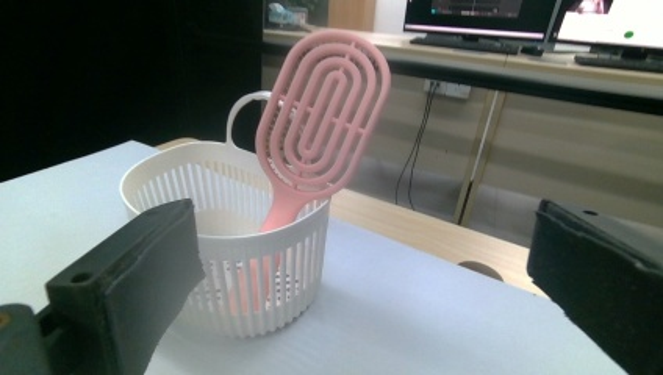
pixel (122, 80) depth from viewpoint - 135 cm
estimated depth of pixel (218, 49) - 132 cm
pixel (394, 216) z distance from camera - 45 cm
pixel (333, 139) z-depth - 23 cm
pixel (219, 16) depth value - 126 cm
